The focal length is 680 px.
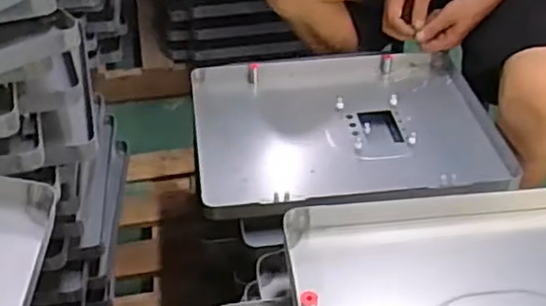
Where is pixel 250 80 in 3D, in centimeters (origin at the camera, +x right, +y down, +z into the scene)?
(-3.9, -12.7, 119.0)

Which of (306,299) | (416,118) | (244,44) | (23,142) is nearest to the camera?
(306,299)

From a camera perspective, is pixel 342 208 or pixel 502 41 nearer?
pixel 342 208

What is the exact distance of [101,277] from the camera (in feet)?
3.563

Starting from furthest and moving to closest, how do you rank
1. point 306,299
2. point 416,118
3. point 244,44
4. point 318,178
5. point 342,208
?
point 244,44
point 416,118
point 318,178
point 342,208
point 306,299

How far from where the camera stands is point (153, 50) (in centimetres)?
178.5

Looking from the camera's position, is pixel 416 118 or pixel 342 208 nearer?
pixel 342 208

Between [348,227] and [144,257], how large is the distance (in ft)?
2.385

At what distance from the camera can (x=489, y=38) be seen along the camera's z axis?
117.4 centimetres

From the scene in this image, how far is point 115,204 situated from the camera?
121.4 centimetres

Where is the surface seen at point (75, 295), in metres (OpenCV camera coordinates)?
(-0.300, 0.218, 1.037)

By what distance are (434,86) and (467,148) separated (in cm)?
18.1

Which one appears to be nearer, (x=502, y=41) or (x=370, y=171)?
(x=370, y=171)

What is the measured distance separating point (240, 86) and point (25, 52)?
0.452 m

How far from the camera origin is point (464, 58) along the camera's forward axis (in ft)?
4.001

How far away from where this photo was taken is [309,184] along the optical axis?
969mm

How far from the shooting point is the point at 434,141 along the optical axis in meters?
1.056

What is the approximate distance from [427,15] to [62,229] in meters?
0.702

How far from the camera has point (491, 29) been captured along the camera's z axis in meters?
1.176

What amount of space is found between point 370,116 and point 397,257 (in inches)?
16.60

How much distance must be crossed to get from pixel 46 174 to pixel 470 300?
54.4cm

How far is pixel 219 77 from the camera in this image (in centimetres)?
120.5

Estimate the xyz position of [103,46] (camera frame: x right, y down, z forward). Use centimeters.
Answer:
(-43.1, -27.0, 173.7)
